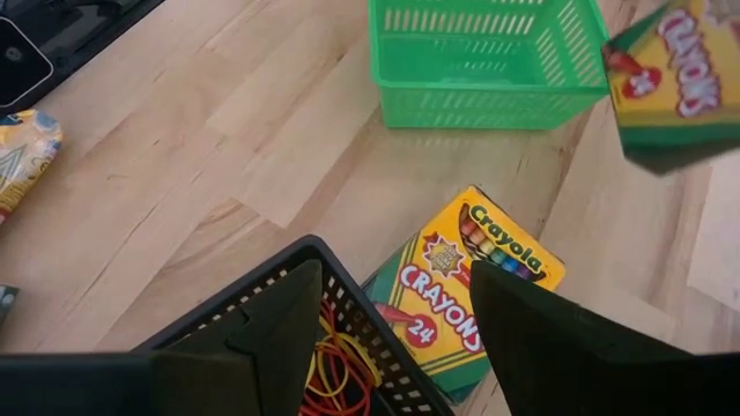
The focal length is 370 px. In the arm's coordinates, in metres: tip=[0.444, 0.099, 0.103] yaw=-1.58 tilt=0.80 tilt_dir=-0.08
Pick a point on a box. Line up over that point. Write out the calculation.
Box: pixel (417, 287)
Spot straight below the gripper: (380, 313)
Offset right in the image: about 0.023 m
Offset up in the image: about 0.018 m
Image right, in the arm's axes = (cos(yaw), sin(yaw)) = (cos(-1.58), sin(-1.58)) = (-0.009, -1.000)
Image up, in the arm's axes = (-sin(yaw), cos(yaw)) = (1.000, -0.009)
Move = offset right * image right + offset up * image up = 0.023 * (-0.009, -1.000) + 0.018 * (1.000, -0.009) = (0.018, -0.023) m
Goal = tip + move = (0.444, 0.099) + (0.018, -0.023) = (0.462, 0.076) m
Distance to move = sqrt(0.018^2 + (-0.023)^2) = 0.029 m
Already lined up (within 0.02 m)? 0.029 >= 0.02, so no
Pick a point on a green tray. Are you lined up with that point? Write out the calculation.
Green tray: pixel (487, 64)
Spot straight below the gripper: (380, 313)
Offset right in the image: about 0.091 m
Offset up in the image: about 0.202 m
Image right, in the arm's axes = (cos(yaw), sin(yaw)) = (cos(-1.58), sin(-1.58)) = (-0.009, -1.000)
Image up, in the arm's axes = (-sin(yaw), cos(yaw)) = (1.000, -0.009)
Move = offset right * image right + offset up * image up = 0.091 * (-0.009, -1.000) + 0.202 * (1.000, -0.009) = (0.201, -0.093) m
Goal = tip + move = (0.444, 0.099) + (0.201, -0.093) = (0.645, 0.006) m
Distance to move = sqrt(0.201^2 + (-0.093)^2) = 0.221 m
Lined up (within 0.02 m)? 0.221 >= 0.02, so no
